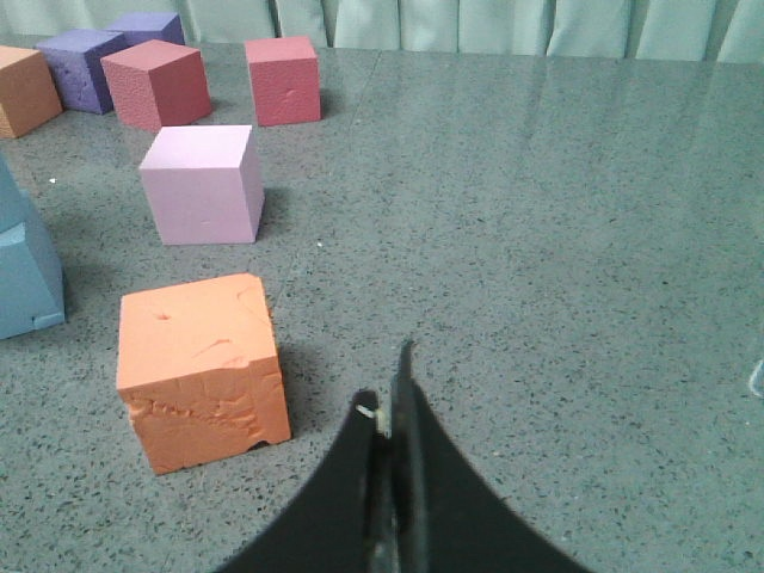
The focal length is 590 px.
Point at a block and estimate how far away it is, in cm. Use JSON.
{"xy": [199, 387], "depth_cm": 24.2}
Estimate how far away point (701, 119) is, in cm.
55.4
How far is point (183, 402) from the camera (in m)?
0.24
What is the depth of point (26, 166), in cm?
49.4
